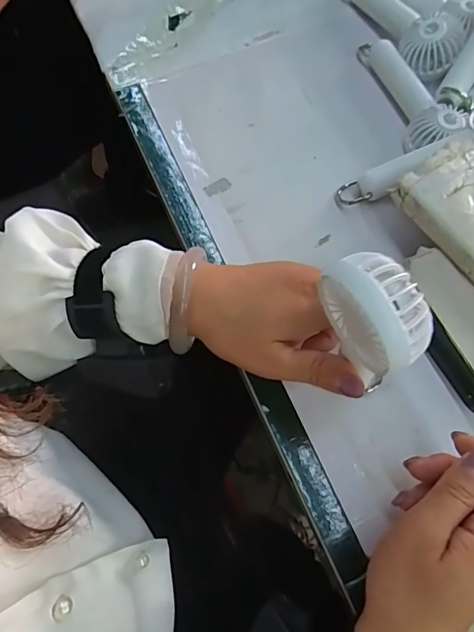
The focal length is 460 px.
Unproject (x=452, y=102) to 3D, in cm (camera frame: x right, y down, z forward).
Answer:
(18.8, -18.6, 40.3)

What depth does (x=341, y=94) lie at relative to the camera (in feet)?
1.492

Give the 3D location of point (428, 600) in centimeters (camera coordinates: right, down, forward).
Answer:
(9.5, 14.1, 22.0)

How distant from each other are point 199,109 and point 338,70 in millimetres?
148

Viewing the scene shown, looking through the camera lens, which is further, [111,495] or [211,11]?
[211,11]

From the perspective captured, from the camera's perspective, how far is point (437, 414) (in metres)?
0.317

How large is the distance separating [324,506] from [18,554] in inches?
7.24

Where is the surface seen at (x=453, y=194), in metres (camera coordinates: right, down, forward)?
(0.156, -0.087, 0.330)

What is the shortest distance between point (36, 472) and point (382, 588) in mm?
183

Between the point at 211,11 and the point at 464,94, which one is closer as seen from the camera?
the point at 464,94

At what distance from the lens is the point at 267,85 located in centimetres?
45.3

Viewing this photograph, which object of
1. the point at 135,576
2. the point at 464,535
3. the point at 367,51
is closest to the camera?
the point at 464,535

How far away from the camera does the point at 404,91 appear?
0.429 metres

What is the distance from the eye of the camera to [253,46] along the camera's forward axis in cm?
47.5

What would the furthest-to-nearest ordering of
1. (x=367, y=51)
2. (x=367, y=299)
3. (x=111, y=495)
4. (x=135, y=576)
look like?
(x=367, y=51) → (x=111, y=495) → (x=135, y=576) → (x=367, y=299)

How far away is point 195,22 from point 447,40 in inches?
9.87

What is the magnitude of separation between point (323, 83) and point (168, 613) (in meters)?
0.471

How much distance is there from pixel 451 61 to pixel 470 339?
281 millimetres

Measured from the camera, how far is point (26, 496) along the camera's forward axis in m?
0.203

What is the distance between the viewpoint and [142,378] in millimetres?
313

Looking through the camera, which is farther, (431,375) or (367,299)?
(431,375)

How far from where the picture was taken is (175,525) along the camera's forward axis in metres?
0.500

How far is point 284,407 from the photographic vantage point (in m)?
0.372
